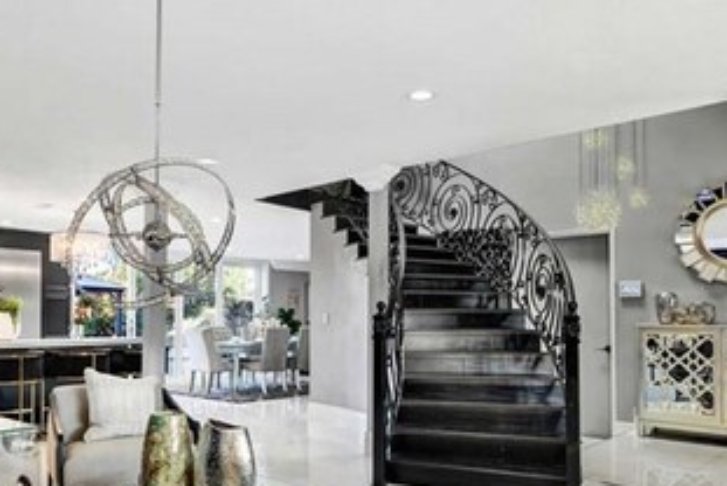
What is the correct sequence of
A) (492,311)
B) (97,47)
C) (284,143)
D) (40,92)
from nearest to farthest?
1. (97,47)
2. (40,92)
3. (284,143)
4. (492,311)

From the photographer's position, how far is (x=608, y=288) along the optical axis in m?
7.02

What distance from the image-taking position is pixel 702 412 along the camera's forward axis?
6075 millimetres

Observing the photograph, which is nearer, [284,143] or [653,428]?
[284,143]

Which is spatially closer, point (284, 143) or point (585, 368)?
point (284, 143)

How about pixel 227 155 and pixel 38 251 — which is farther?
pixel 38 251

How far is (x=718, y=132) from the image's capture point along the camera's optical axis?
6.60 m

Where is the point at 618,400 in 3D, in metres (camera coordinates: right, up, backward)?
(2.51, -1.60, -6.61)

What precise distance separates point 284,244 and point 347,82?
25.6ft

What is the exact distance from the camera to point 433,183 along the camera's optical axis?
6924 mm

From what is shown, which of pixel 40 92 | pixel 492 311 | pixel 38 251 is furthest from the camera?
pixel 38 251

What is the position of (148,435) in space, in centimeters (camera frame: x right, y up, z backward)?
(-73, -66, -209)

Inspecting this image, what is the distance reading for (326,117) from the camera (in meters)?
4.26

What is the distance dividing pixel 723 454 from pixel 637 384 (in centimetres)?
101

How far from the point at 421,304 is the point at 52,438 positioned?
387 cm

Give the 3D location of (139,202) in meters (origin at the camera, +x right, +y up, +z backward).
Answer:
(-0.81, 0.14, -2.27)

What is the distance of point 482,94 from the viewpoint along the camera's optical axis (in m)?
3.91

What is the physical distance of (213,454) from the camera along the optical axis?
6.53 ft

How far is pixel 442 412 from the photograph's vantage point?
16.5 ft

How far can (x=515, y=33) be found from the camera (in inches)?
123

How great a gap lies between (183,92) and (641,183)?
4.97 m

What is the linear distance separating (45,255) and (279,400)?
385cm

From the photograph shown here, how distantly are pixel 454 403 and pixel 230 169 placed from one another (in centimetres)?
265
